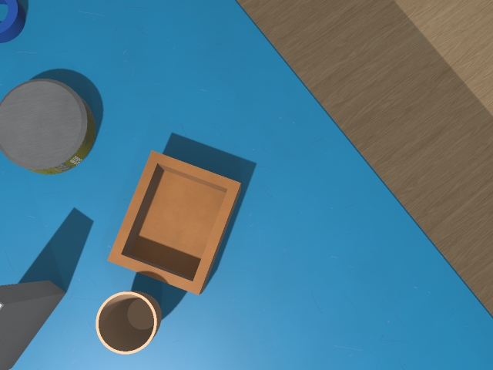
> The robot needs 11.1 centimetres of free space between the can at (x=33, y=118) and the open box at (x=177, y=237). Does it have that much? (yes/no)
No.
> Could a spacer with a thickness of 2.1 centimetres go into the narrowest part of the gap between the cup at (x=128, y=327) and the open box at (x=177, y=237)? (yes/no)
No.
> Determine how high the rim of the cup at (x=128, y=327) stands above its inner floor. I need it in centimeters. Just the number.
6.8
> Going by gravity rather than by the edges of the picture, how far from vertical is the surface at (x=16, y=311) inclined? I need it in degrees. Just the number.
0
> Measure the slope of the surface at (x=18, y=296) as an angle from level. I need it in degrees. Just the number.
90
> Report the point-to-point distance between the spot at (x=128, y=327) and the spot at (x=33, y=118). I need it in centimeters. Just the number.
20.6
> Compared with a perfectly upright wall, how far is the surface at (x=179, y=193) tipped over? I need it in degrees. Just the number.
90
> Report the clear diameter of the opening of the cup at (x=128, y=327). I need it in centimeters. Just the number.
4.3
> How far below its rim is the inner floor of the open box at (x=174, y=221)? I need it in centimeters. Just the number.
3.5
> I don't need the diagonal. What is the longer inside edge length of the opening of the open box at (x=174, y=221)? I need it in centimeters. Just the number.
8.4
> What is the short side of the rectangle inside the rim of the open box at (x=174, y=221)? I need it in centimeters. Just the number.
6.6
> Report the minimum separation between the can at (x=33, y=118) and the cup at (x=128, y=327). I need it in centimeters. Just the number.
13.0
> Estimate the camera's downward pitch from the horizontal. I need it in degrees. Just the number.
82
